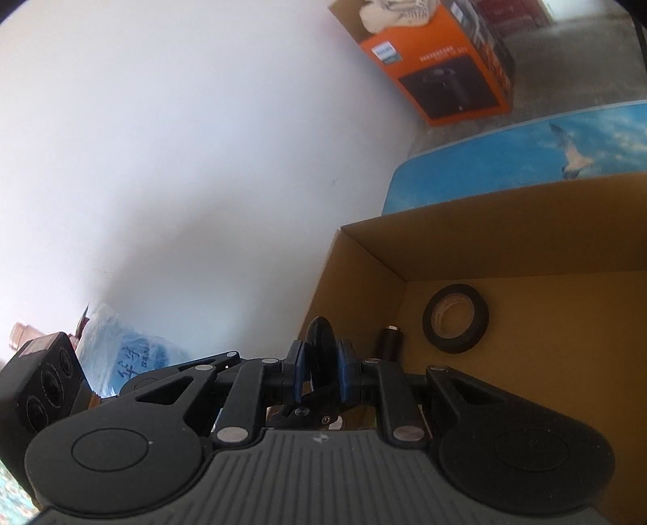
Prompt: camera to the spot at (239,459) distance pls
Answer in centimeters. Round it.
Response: 5 cm

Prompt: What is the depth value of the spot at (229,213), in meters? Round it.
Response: 0.77 m

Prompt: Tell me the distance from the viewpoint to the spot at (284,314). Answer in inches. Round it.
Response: 35 in

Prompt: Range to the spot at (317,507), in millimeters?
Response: 38 mm

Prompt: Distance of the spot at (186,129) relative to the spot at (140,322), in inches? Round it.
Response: 20 in

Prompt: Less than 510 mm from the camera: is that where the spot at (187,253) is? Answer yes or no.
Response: no

